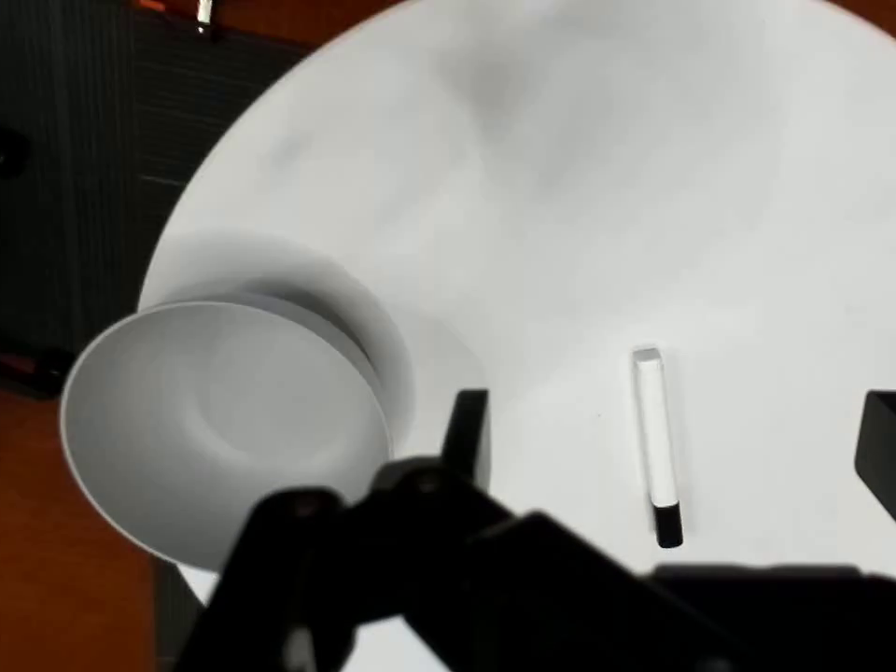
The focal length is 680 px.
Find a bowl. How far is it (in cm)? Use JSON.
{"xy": [231, 420], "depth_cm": 42.7}
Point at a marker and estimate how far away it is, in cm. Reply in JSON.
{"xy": [657, 439], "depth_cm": 43.1}
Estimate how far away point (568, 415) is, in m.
0.436
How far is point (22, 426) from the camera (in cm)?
121.2
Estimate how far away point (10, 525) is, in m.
1.294
